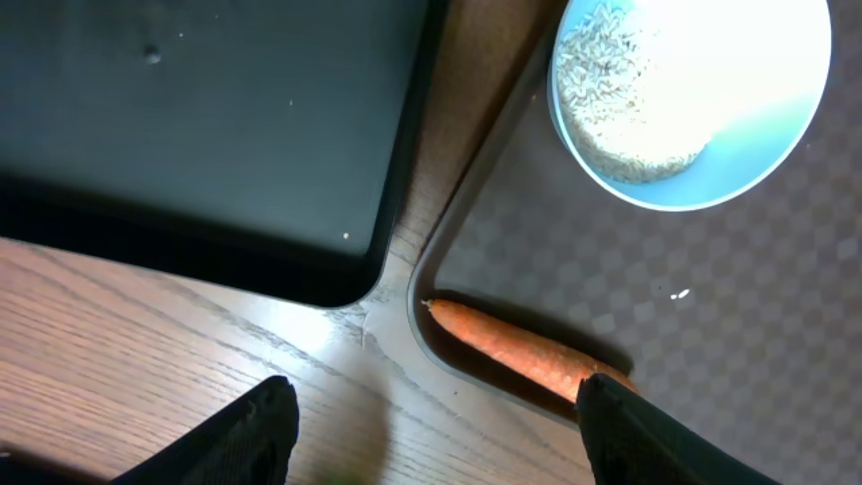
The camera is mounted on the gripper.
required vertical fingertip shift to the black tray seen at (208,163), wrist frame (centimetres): 1.1 up
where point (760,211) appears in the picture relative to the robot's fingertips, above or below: above
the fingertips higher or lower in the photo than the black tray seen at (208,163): lower
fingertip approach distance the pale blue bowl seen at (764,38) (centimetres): 15.1
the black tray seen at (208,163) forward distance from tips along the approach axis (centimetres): 14.7
